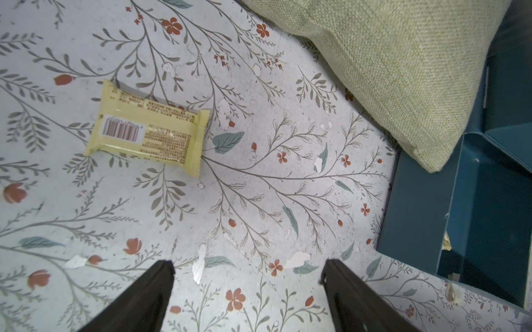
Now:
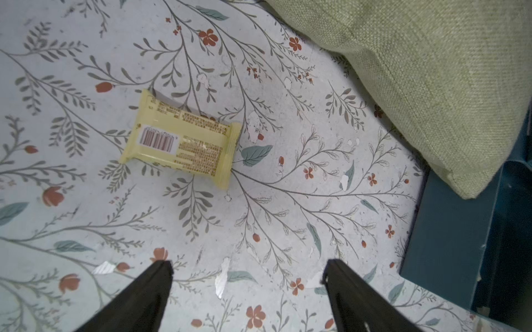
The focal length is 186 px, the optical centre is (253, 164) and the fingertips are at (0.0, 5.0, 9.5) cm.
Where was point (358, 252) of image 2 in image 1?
[335, 231]
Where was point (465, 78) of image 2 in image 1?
[416, 54]
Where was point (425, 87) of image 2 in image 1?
[382, 64]
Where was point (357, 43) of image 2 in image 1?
[315, 25]
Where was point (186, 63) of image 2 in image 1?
[150, 52]
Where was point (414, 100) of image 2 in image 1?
[374, 79]
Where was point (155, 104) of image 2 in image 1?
[116, 94]
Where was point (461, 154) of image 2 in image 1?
[422, 128]
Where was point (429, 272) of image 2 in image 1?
[405, 246]
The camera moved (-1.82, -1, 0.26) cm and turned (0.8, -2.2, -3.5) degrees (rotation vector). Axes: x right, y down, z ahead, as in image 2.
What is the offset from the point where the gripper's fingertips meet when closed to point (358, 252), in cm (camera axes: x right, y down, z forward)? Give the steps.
Same point in image 1: (335, 231)
Lens distortion: small
Corrected for the turn = (335, 231) rotated by (-0.8, 2.2, 3.5) degrees = (340, 240)
Disparity in x = 340 − 358 = -18 px
Pixels from centre = 340 − 253 = 87 px
Depth = (focal length × move right − pixels from centre × move ahead) ÷ disparity = (186 × (-1.82) − 87 × 0.26) ÷ (-18) = (-338.52 − 22.62) ÷ (-18) = -361.14 ÷ (-18) = 20.1 cm
Right of the camera ≈ 11.4 cm
Down from the camera ≈ 8.9 cm
From the fingertips = (right, down, depth) − fingertips = (11.4, 8.9, 20.1) − (0.0, 5.0, 9.5) = (11.4, 3.9, 10.6) cm
If I closed now, would that point be between the fingertips? no
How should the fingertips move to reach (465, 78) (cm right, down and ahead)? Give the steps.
Same point in image 1: (416, 54)
Lens distortion: small
Corrected for the turn = (416, 54) rotated by (-0.8, 2.2, 3.5) degrees = (434, 64)
Disparity in x = 434 − 465 = -31 px
Pixels from centre = 434 − 253 = 181 px
Depth = (focal length × move right − pixels from centre × move ahead) ÷ disparity = (186 × (-1.82) − 181 × 0.26) ÷ (-31) = (-338.52 − 47.06) ÷ (-31) = -385.58 ÷ (-31) = 12.4 cm
Right of the camera ≈ 14.2 cm
Down from the camera ≈ -5.4 cm
From the fingertips = (right, down, depth) − fingertips = (14.2, -5.4, 12.4) − (0.0, 5.0, 9.5) = (14.2, -10.4, 2.9) cm
If I closed now, would that point be between the fingertips? no
